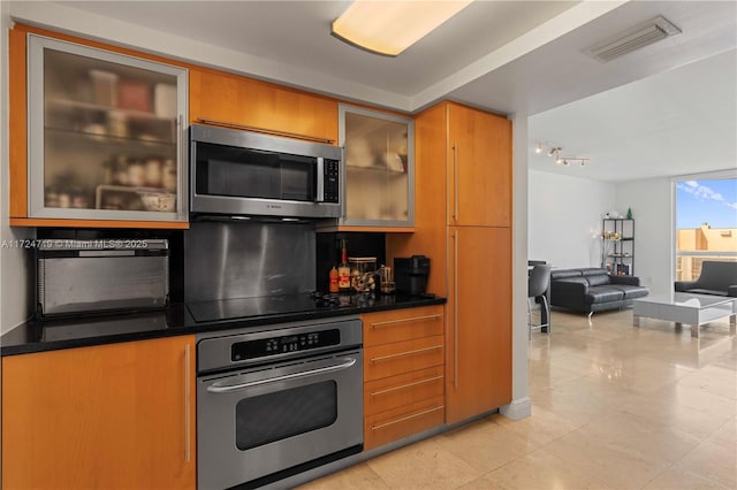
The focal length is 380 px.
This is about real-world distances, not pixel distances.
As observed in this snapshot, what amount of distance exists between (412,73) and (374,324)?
1.51m

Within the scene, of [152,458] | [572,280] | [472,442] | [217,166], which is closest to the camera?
[152,458]

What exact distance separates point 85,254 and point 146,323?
20.1 inches

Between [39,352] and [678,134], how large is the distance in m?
6.30

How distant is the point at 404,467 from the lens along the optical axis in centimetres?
215

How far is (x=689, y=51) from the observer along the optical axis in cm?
183

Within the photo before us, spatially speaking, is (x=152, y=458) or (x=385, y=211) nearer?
(x=152, y=458)

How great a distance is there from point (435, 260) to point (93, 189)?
190 centimetres

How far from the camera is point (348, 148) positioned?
2490 mm

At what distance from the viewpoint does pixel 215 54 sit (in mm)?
2010

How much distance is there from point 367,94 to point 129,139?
1.39 m

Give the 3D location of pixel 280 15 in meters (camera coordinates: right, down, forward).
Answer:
(-0.40, -1.05, 1.75)

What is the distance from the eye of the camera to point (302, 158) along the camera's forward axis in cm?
227

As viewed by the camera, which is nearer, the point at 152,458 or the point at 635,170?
the point at 152,458

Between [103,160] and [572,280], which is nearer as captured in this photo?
[103,160]

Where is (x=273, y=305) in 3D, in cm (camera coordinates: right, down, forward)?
(-54, 34, 217)

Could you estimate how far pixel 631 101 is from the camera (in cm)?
361

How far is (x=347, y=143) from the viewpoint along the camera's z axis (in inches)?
97.7

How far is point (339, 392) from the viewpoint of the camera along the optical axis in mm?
2061

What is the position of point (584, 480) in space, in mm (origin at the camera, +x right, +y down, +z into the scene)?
(1144, 1248, 2031)

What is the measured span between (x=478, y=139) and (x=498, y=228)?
62cm

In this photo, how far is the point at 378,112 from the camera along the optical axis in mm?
2584

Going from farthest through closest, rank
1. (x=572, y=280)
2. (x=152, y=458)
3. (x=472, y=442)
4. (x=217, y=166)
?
1. (x=572, y=280)
2. (x=472, y=442)
3. (x=217, y=166)
4. (x=152, y=458)
